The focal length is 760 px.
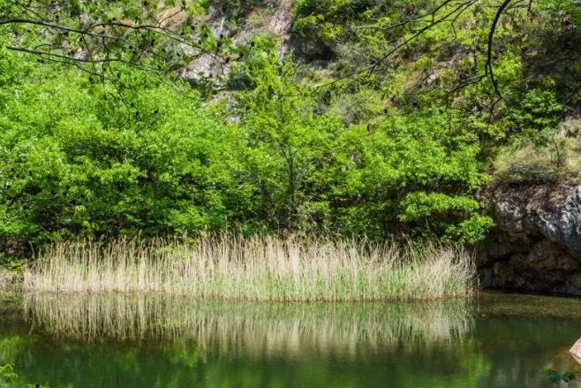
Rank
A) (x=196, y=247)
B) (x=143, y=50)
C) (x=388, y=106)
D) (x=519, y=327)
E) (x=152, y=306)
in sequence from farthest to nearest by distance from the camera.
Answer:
(x=388, y=106) → (x=196, y=247) → (x=152, y=306) → (x=519, y=327) → (x=143, y=50)

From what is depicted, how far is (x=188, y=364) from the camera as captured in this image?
762cm

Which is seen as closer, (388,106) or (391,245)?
(391,245)

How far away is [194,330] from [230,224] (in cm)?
607

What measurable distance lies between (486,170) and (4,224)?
8865 millimetres

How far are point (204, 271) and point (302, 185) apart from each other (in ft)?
11.5

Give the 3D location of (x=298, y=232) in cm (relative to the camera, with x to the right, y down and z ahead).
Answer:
(17, 76, 1487)

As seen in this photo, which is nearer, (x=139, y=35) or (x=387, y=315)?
(x=139, y=35)

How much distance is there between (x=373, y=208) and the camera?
49.1ft

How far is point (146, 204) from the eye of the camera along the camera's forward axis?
48.7 ft

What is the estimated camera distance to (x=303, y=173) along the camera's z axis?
15149 millimetres

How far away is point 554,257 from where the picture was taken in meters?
13.3

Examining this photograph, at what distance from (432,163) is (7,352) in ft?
26.7

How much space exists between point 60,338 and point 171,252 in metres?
4.76

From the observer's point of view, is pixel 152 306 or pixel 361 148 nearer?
pixel 152 306

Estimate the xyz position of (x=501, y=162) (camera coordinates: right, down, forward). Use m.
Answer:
(3.95, -0.60, 13.97)

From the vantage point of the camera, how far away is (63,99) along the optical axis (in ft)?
48.9

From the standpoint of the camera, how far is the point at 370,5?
20.3m

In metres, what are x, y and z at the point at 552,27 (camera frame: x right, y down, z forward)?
(5.55, -3.53, 15.76)

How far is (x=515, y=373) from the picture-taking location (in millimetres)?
7135

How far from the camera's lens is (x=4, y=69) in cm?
1417

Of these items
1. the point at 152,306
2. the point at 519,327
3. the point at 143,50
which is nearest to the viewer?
the point at 143,50

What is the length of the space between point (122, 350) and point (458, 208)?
783cm
